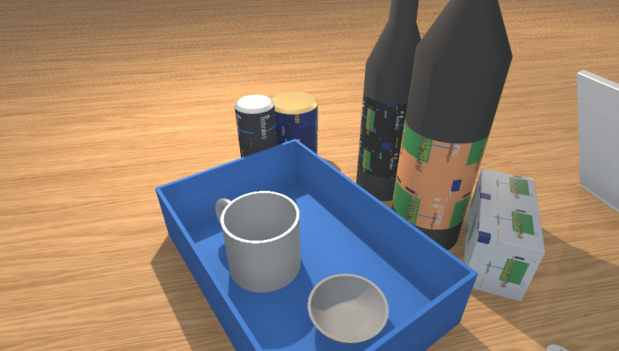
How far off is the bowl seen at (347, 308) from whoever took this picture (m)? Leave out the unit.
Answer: 0.398
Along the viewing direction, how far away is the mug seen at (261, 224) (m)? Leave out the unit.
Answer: 0.469
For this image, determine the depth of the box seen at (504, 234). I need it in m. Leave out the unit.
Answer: 0.387
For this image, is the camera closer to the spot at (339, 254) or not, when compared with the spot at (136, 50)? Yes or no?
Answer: yes
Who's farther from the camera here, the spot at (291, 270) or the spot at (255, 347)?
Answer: spot at (291, 270)
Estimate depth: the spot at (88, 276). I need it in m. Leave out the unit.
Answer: 0.443
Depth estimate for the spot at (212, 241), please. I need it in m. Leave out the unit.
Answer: 0.483
